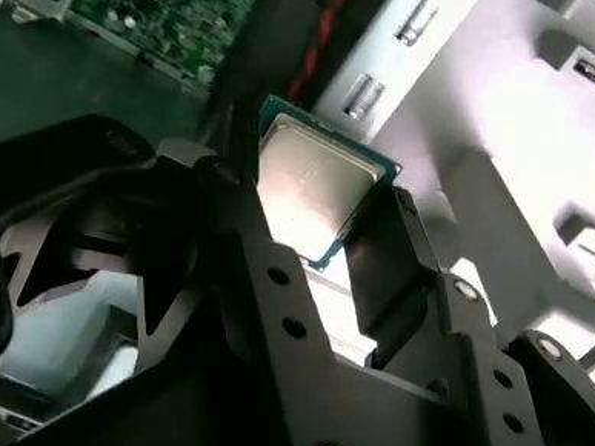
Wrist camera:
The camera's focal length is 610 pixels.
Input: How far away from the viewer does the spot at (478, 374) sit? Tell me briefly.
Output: It's roughly 93 millimetres from the lens.
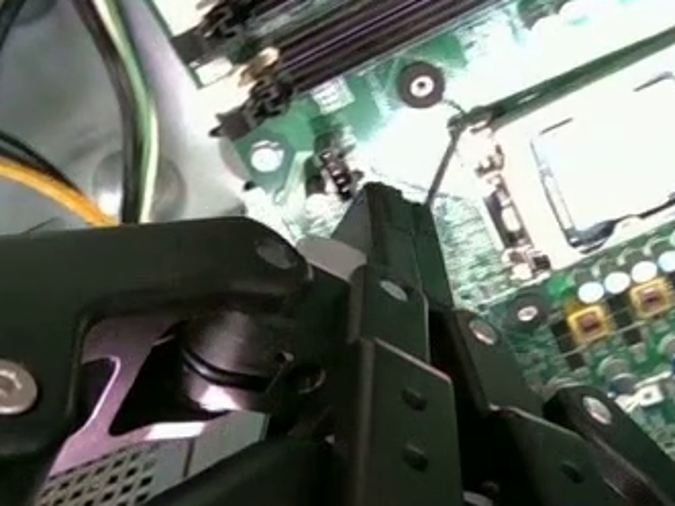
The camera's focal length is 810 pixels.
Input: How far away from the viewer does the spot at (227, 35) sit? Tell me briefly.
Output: It's roughly 183 millimetres from the lens.
